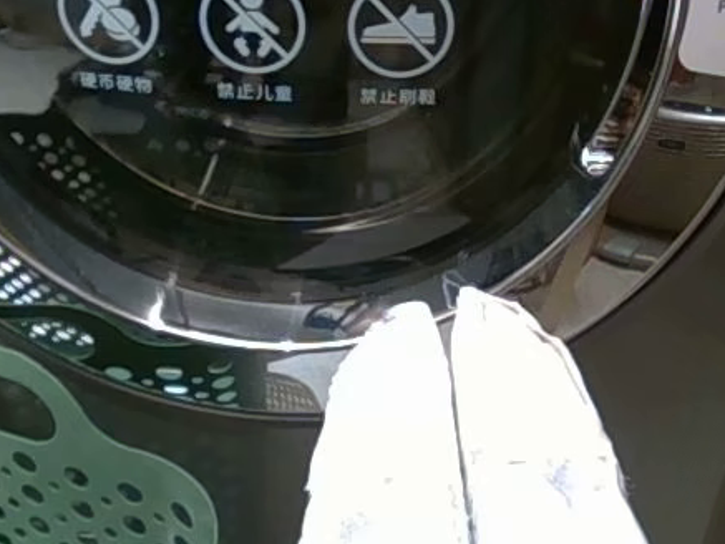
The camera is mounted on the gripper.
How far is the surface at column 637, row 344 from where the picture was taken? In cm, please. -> 66.8 centimeters
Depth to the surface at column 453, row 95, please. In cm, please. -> 57.8 centimeters
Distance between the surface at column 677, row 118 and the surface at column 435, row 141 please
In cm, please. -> 12.7 centimeters
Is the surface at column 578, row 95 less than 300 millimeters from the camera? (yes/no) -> no
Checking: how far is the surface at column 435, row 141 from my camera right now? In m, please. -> 0.594 meters
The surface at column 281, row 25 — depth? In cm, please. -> 55.9 centimeters
